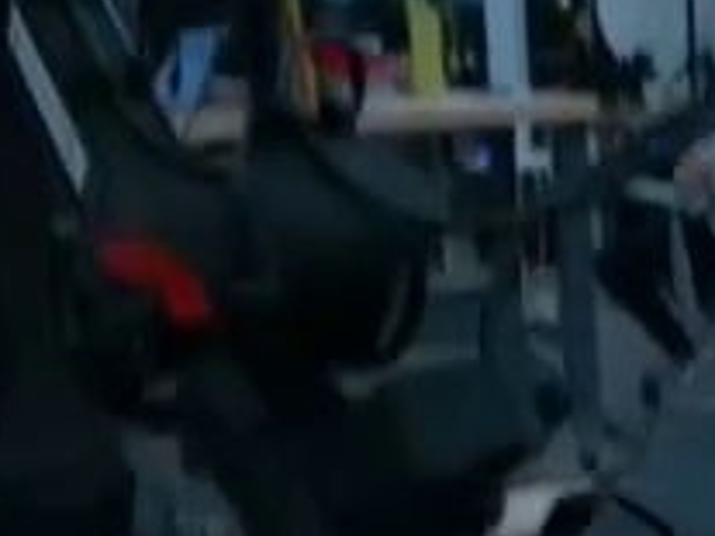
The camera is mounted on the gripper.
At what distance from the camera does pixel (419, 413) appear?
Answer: 13.8 inches
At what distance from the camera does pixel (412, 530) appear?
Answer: 13.8 inches
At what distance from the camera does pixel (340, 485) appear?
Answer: 14.2 inches
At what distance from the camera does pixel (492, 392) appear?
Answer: 13.8 inches
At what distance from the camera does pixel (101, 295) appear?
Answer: 17.0 inches
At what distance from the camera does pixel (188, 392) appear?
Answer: 16.2 inches
